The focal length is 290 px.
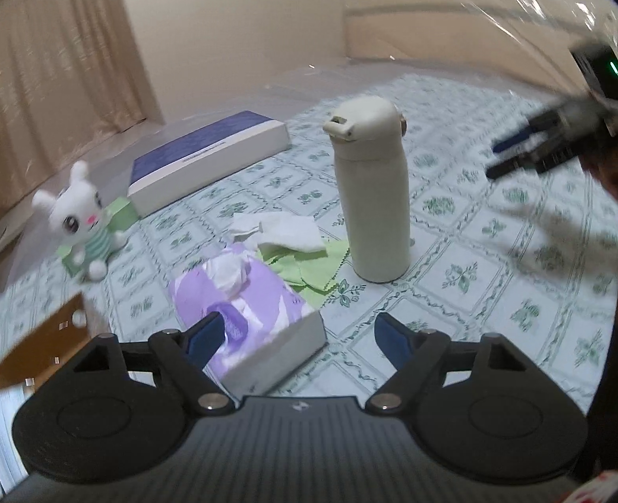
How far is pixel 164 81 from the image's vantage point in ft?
3.448

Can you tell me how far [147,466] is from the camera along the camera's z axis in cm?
3.7

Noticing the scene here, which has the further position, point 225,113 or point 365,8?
point 365,8

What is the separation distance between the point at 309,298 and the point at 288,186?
0.240m

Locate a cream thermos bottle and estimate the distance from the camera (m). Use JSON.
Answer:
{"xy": [371, 188], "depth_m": 0.237}

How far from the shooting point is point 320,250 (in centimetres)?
33.9

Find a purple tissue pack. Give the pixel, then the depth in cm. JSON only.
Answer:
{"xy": [249, 307], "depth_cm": 22.7}

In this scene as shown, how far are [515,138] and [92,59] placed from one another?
211.9 centimetres

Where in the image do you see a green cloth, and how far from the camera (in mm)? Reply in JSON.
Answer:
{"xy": [308, 263], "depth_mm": 341}

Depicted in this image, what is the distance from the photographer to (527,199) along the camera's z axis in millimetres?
347

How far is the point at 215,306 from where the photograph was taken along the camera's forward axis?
0.750 ft

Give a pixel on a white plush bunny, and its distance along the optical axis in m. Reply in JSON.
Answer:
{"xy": [81, 224], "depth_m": 0.362}

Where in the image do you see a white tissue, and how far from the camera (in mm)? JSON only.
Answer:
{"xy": [284, 232], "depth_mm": 351}

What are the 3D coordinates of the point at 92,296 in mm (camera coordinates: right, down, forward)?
(-347, 75, 376)

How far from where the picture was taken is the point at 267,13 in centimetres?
115.1

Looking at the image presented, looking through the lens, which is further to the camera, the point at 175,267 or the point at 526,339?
the point at 175,267

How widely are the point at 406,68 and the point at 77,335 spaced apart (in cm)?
148.9

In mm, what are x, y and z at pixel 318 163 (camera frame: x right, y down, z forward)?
(18, -162, 527)

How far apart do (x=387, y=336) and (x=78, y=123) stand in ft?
7.037

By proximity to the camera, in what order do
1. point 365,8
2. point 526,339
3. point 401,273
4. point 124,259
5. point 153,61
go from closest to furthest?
point 526,339 → point 401,273 → point 124,259 → point 153,61 → point 365,8

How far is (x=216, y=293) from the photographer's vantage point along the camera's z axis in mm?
235

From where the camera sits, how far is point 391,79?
38.48 inches
